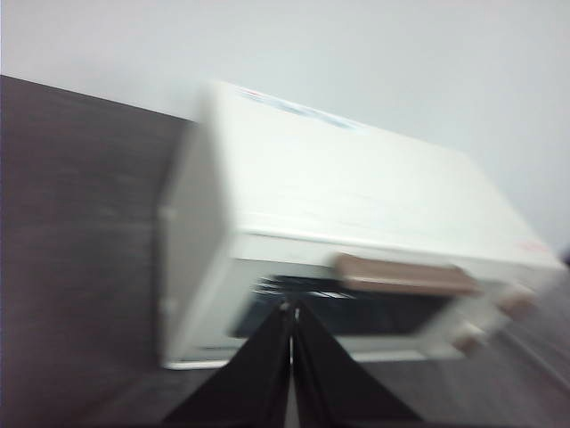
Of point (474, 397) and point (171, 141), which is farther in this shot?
point (171, 141)

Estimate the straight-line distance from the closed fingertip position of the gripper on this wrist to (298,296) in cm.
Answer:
20.6

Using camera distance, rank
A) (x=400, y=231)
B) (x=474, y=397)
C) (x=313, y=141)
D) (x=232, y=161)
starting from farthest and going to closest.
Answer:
(x=474, y=397) > (x=313, y=141) > (x=400, y=231) > (x=232, y=161)

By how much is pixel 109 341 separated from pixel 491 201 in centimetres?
41.6

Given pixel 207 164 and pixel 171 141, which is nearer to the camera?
pixel 207 164

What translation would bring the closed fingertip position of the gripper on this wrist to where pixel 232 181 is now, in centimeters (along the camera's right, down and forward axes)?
(-4.3, -5.3, 16.0)

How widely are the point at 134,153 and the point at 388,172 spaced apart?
375 millimetres

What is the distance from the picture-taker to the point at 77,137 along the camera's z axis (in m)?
0.557

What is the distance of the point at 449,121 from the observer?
2.580 feet

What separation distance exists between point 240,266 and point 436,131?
0.645 meters

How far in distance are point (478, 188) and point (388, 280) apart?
242mm

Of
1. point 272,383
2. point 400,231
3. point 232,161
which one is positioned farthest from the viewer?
point 400,231

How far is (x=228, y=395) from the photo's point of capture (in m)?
0.073

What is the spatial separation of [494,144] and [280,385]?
0.888m

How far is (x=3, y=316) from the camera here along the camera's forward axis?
345mm

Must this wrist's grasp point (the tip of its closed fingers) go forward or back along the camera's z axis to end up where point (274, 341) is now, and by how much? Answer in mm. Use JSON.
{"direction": "back", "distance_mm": 30}

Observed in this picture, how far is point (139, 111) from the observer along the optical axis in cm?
67.2

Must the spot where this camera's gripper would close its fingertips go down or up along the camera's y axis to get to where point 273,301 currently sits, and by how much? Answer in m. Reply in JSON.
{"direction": "down", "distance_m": 0.040}

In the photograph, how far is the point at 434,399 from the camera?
0.479m

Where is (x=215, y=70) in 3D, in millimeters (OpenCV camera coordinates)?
(-122, -230, 650)

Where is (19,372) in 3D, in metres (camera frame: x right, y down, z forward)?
(-0.216, 0.125, 0.320)

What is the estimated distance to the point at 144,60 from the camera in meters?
0.619

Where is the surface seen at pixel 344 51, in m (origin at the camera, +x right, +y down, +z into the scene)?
(0.085, -0.264, 0.657)

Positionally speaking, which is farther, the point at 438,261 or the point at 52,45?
the point at 52,45

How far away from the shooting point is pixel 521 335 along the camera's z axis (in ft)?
2.165

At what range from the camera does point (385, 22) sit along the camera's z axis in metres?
0.635

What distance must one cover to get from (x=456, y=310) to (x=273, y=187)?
0.826 ft
